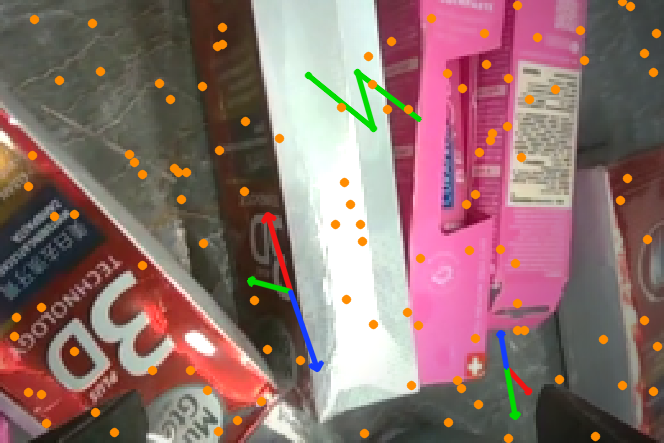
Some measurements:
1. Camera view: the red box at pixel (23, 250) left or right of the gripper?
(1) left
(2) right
(1)
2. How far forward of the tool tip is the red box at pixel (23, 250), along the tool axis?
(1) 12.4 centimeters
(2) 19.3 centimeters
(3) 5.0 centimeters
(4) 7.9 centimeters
(3)
